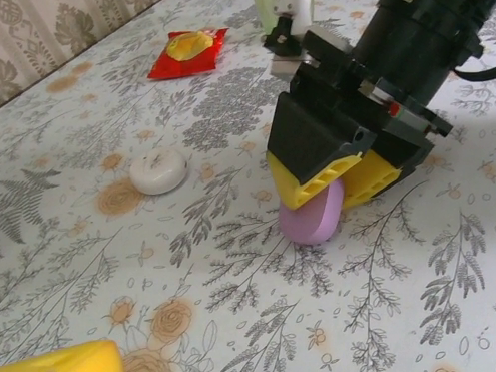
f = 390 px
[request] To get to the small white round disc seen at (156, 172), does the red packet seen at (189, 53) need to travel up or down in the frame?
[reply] down
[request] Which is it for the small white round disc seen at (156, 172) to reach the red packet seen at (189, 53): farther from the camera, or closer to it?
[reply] farther
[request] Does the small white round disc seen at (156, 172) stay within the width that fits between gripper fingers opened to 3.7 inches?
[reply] yes
